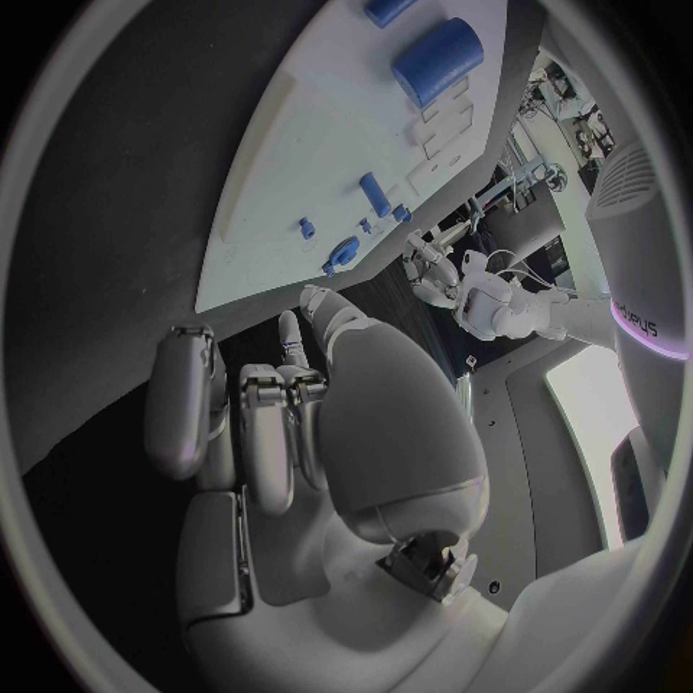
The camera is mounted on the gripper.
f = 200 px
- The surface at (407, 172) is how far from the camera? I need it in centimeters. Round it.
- 21 centimeters
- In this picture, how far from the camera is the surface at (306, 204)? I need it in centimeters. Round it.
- 15 centimeters
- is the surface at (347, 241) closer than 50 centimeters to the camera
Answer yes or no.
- yes
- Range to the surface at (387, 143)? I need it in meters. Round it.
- 0.14 meters
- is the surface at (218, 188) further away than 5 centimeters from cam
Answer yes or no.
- yes
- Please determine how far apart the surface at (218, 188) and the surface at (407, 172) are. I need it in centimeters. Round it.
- 23 centimeters
